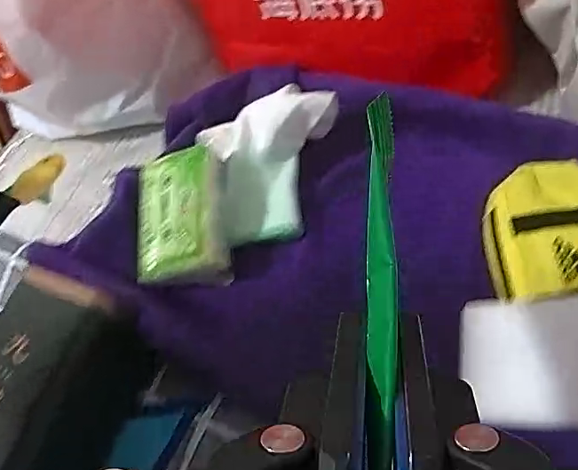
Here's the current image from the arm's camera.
**Question:** Give the depth of the surface at (444, 282) relative to the camera. (in meters)
**Answer:** 0.277 m from the camera.

**Question:** Do you have the green snack packet in sight?
**Answer:** yes

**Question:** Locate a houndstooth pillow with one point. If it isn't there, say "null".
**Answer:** null

**Question:** How far back from the lens is the surface at (42, 128), in meters?
**Answer:** 0.503 m, roughly.

